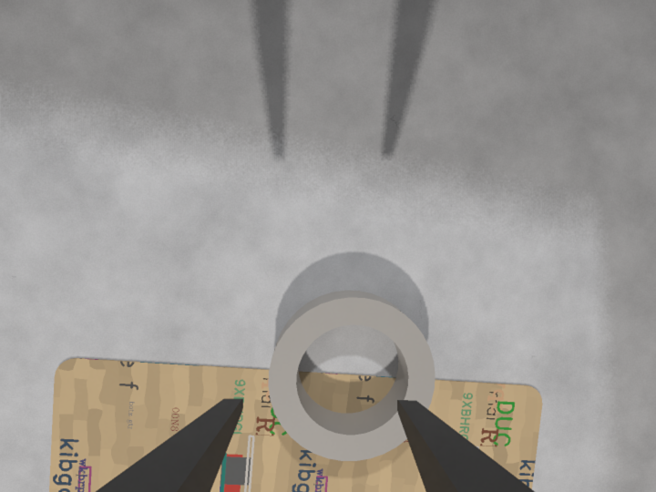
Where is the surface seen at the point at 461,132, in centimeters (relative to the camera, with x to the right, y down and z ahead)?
(9.9, -8.4, 22.1)

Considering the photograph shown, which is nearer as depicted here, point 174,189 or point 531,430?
point 174,189

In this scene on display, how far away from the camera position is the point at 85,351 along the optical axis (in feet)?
0.706

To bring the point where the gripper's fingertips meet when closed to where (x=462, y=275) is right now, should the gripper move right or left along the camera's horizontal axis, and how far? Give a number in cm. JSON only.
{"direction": "right", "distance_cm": 10.5}

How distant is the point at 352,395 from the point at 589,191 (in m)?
0.239

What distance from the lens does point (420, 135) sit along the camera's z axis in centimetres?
21.9

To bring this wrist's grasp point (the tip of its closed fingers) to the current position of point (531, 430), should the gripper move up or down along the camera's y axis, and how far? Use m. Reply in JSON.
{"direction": "down", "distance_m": 0.081}

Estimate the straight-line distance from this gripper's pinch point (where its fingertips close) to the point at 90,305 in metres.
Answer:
0.193

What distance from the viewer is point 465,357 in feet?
0.754

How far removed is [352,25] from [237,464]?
13.10 inches

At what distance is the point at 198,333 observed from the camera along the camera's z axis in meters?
0.219

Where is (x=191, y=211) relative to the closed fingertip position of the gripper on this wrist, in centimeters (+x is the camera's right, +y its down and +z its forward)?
(-9.5, -8.8, 9.4)

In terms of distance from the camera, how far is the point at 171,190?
212mm

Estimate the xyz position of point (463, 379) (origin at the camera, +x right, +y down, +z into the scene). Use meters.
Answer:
(0.105, 0.103, 0.231)

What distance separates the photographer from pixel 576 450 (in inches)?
9.39

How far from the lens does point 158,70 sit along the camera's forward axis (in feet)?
0.682

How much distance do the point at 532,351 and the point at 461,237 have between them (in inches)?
4.20

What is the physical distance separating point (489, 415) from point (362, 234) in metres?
0.174

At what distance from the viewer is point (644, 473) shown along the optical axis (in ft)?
0.796

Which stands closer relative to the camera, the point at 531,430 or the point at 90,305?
the point at 90,305

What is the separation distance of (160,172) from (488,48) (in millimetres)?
254

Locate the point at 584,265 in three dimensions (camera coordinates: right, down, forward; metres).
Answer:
(0.199, 0.015, 0.231)

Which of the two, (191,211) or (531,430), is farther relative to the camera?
(531,430)

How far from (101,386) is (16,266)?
10.4 cm

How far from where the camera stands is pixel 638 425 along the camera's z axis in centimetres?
24.0
